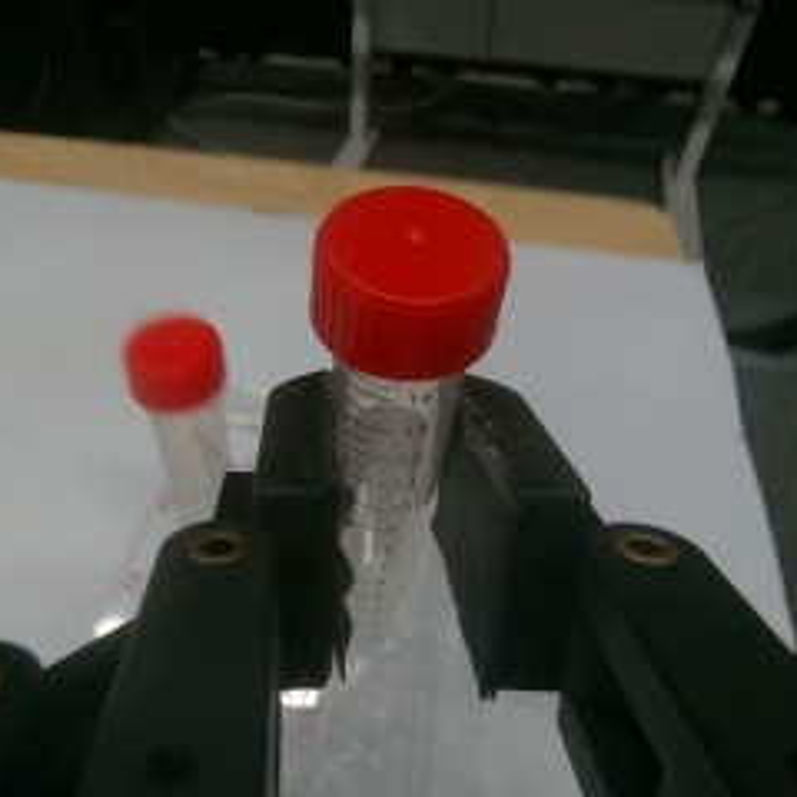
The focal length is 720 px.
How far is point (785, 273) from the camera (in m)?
1.412
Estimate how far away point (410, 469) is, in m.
0.084
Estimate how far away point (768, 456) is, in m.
1.114
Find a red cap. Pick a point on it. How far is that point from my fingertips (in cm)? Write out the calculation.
Where the fingertips would meet: at (374, 439), depth ≈ 11.2 cm
Red cap: at (410, 247), depth ≈ 6.2 cm
Forward = object depth - fingertip depth = 6.2 - 11.2 = -5.0 cm
Right of the fingertips ≈ -0.1 cm
Down from the fingertips ≈ -2.0 cm
Distance = sqrt(forward^2 + right^2 + down^2) = sqrt((-5.0)^2 + (-0.1)^2 + (-2.0)^2) = 5.4 cm
